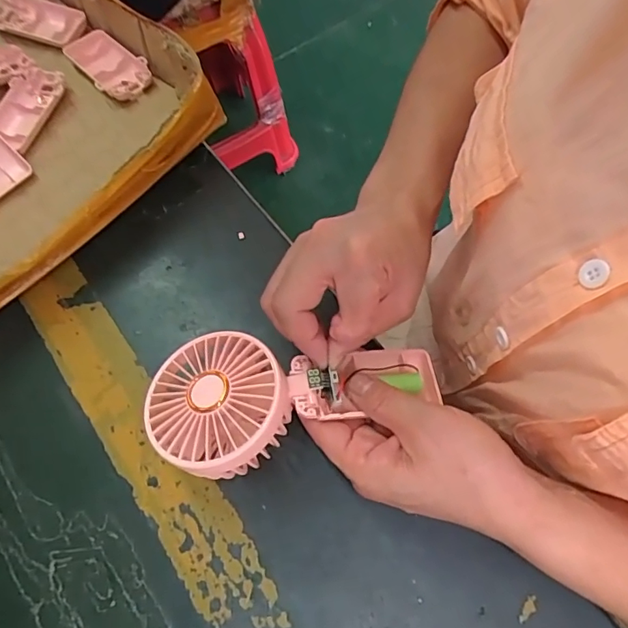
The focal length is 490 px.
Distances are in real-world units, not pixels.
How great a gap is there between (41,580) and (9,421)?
0.348 ft

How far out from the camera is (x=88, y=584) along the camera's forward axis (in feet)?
0.979

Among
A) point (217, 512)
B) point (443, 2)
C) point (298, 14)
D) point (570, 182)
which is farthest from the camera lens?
point (298, 14)

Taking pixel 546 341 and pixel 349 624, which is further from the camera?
pixel 349 624

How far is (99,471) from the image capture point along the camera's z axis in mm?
325

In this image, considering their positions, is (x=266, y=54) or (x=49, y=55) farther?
(x=266, y=54)

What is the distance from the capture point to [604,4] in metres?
0.195

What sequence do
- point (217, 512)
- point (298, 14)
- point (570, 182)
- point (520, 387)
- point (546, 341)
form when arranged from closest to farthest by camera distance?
point (570, 182)
point (546, 341)
point (520, 387)
point (217, 512)
point (298, 14)

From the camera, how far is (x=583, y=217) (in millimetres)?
209

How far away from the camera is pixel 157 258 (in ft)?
1.289

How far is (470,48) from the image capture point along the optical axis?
0.332 m

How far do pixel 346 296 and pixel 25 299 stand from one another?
0.855ft

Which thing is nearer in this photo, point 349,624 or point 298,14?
point 349,624

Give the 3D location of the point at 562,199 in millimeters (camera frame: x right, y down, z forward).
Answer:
(107, -50, 213)

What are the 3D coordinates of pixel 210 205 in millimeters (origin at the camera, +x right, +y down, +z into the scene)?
(-86, -91, 413)

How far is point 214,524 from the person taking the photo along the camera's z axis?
0.312m

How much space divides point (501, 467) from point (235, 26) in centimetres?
90.7

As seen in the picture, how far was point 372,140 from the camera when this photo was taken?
56.25 inches

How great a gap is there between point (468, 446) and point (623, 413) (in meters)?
0.077

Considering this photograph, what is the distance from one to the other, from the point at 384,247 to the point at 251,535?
0.641ft

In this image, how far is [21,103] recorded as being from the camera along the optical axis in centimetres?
44.6

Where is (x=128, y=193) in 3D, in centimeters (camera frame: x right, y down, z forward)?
(-14.1, -9.1, 37.4)

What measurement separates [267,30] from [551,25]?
1.189m
